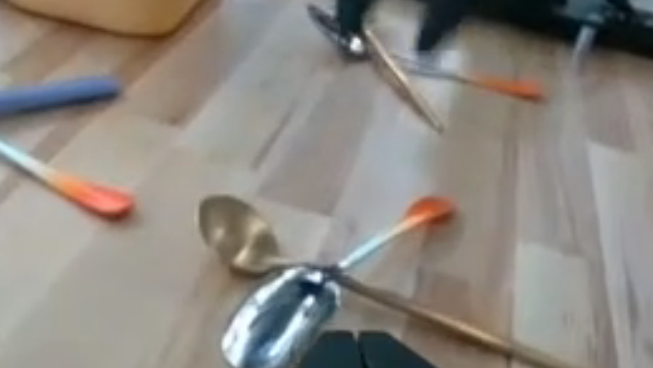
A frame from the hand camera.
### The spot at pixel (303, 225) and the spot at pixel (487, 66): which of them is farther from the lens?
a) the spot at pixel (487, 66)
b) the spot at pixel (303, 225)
a

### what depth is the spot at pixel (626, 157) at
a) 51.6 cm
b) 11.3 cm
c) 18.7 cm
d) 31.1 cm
a

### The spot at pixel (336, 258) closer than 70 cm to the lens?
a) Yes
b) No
a

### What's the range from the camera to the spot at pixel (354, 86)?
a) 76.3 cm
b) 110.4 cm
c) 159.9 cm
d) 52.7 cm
d

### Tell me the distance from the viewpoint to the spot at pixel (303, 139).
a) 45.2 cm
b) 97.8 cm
a

